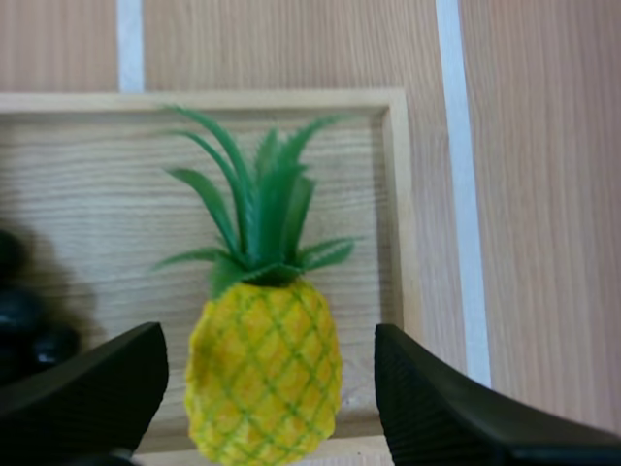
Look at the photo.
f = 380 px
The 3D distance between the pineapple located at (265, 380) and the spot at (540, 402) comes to 6.1 inches.
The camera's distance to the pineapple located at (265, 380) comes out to 4.7 inches.
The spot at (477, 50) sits 7.7 inches from the camera.
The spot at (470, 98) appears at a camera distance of 7.7 inches.
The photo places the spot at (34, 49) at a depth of 7.2 inches.
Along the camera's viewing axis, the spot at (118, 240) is 6.8 inches out.
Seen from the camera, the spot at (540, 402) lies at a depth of 7.5 inches.
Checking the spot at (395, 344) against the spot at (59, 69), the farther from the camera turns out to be the spot at (59, 69).
